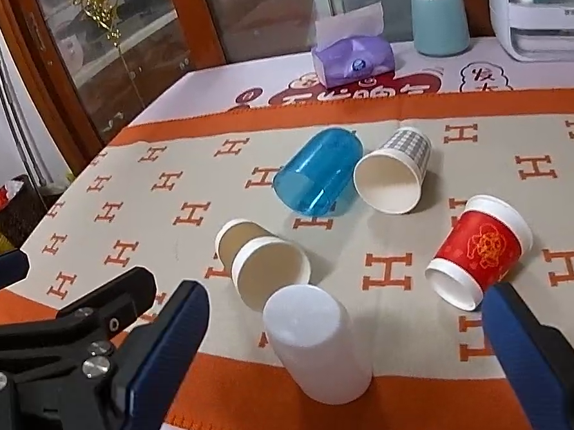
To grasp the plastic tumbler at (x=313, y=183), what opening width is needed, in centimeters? 11.1 cm.
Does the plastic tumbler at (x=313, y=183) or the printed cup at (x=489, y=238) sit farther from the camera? The plastic tumbler.
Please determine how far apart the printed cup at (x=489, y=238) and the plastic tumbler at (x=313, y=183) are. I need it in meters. 0.189 m.
